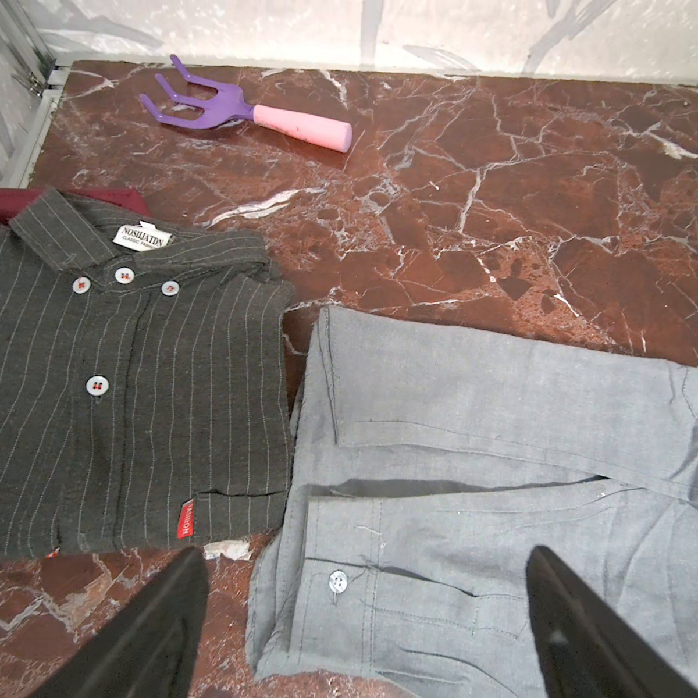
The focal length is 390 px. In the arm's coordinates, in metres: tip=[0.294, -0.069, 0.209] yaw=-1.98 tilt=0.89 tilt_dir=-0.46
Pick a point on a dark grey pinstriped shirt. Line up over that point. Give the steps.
Dark grey pinstriped shirt: pixel (41, 392)
Where the gripper would land: (348, 550)
Gap right in the image ≈ -0.189 m
Gap up in the image ≈ 0.085 m
Image right, in the arm's axes = (cos(yaw), sin(yaw)) = (cos(-1.98), sin(-1.98)) = (-0.398, -0.917)
Image up, in the arm's axes = (-sin(yaw), cos(yaw)) = (0.917, -0.398)
Move = gap right × image right + gap up × image up = -0.189 × (-0.398, -0.917) + 0.085 × (0.917, -0.398) = (0.153, 0.139) m
Target = tip + move = (0.294, -0.069) + (0.153, 0.139) = (0.447, 0.070) m
Length of the move = √(0.153² + 0.139²) = 0.207 m
Lined up already (within 0.02 m)? 0.207 ≥ 0.02, so no
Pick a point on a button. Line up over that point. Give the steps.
Button: pixel (337, 582)
Where the gripper would land: (348, 550)
Gap right in the image ≈ -0.007 m
Gap up in the image ≈ -0.017 m
Image right, in the arm's axes = (cos(yaw), sin(yaw)) = (cos(-1.98), sin(-1.98)) = (-0.398, -0.917)
Image up, in the arm's axes = (-sin(yaw), cos(yaw)) = (0.917, -0.398)
Move = gap right × image right + gap up × image up = -0.007 × (-0.398, -0.917) + (-0.017) × (0.917, -0.398) = (-0.013, 0.013) m
Target = tip + move = (0.294, -0.069) + (-0.013, 0.013) = (0.281, -0.056) m
Length of the move = √((-0.013)² + 0.013²) = 0.018 m
Lined up already (within 0.02 m)? 0.018 < 0.02, so yes
